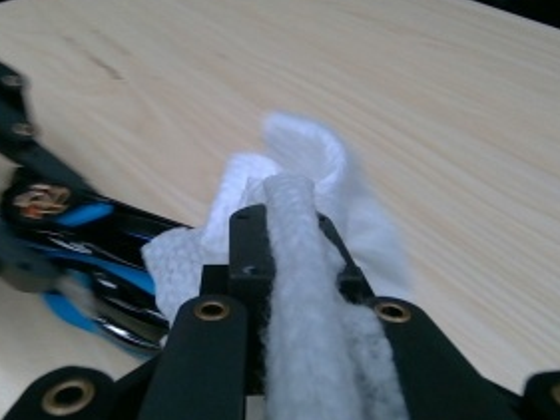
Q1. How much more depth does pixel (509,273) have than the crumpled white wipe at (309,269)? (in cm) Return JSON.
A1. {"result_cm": 14.4}

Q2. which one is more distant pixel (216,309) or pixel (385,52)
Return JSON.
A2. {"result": "pixel (385,52)"}

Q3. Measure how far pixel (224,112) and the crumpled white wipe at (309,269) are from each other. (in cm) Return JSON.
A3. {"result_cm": 23.5}

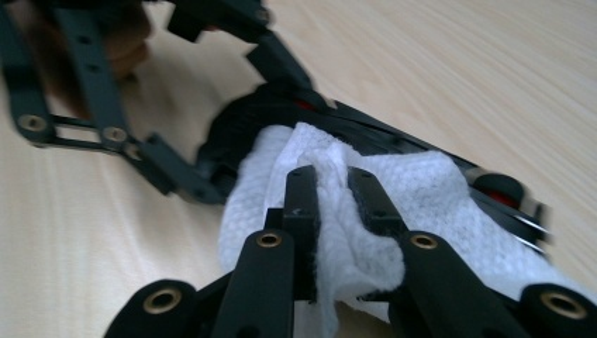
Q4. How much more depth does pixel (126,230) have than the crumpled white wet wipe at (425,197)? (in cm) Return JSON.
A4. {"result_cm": 4.6}

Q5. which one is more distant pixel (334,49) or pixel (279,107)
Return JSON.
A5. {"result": "pixel (334,49)"}

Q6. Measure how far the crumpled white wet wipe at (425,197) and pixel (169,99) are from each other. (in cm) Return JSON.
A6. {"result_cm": 16.5}

